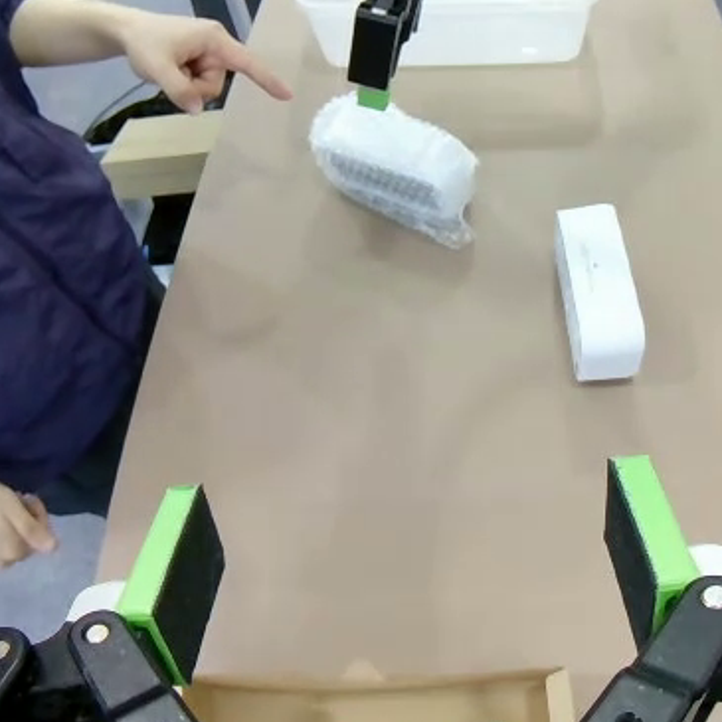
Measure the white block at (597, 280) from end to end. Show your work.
Real size: about 13.8 cm
Edges: (586, 208), (614, 378)
Size in pixels = sqrt((614 - 586)^2 + (378 - 208)^2) = 172 px
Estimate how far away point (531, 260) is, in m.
0.627
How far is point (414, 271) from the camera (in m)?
0.635
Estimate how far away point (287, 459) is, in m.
0.549
